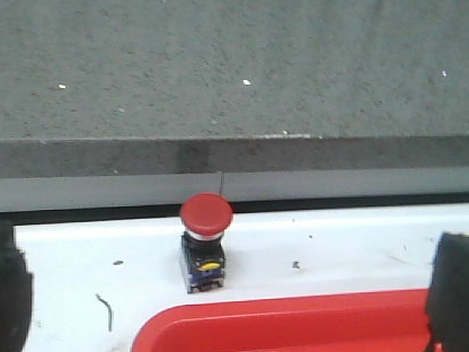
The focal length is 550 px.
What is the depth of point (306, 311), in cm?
39.6
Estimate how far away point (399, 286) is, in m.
0.461
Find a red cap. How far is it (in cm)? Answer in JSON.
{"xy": [205, 213], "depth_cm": 40.2}
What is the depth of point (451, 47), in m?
0.599
